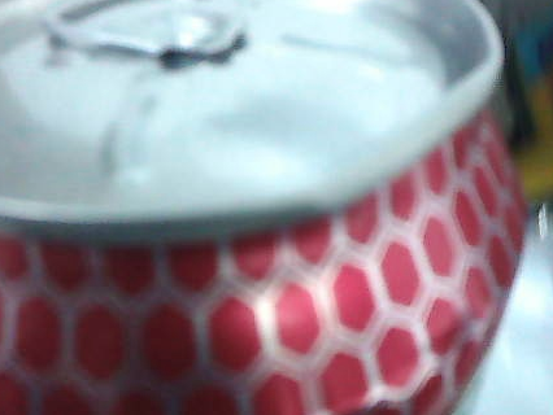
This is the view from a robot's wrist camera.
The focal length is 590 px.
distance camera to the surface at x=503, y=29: 63.4 cm
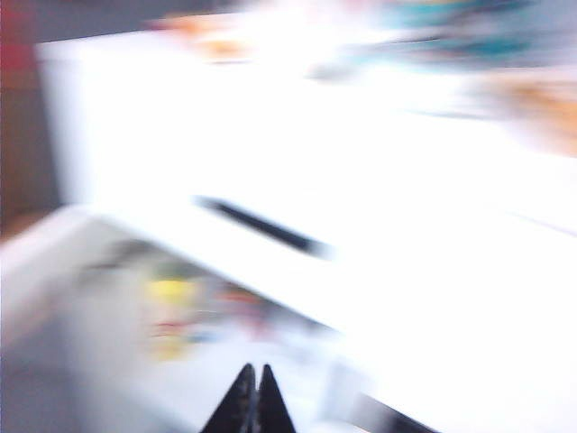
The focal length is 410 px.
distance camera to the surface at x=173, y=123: 41.1 cm
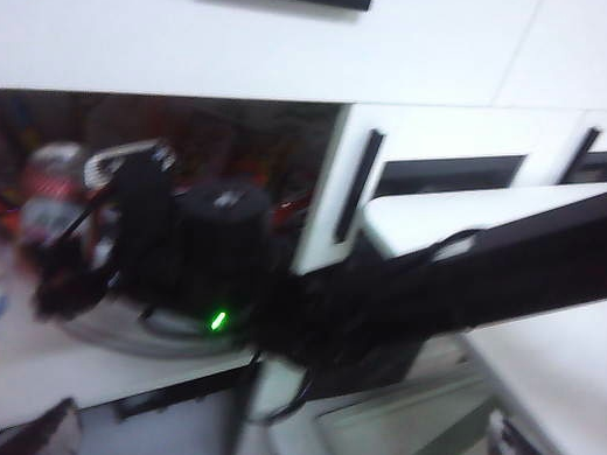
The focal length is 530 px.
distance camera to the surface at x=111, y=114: 95.5 cm
